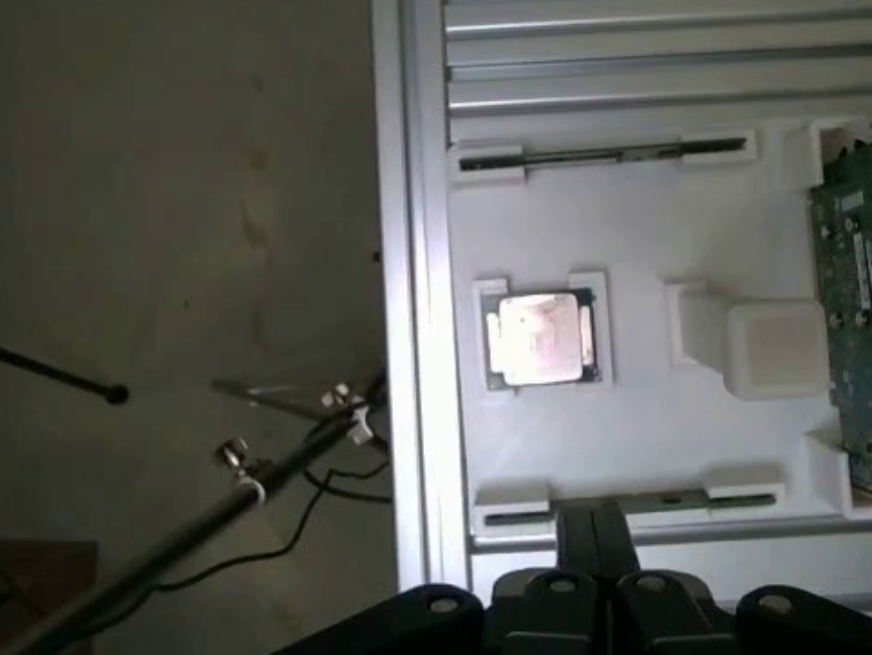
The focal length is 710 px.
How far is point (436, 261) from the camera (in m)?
0.36
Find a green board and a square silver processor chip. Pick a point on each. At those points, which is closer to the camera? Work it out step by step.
Green board: pixel (851, 205), depth ≈ 30.0 cm
Square silver processor chip: pixel (541, 342), depth ≈ 33.3 cm
Depths: 30.0 < 33.3
Closer to the camera: green board
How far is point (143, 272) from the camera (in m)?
1.23
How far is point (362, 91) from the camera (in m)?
1.22
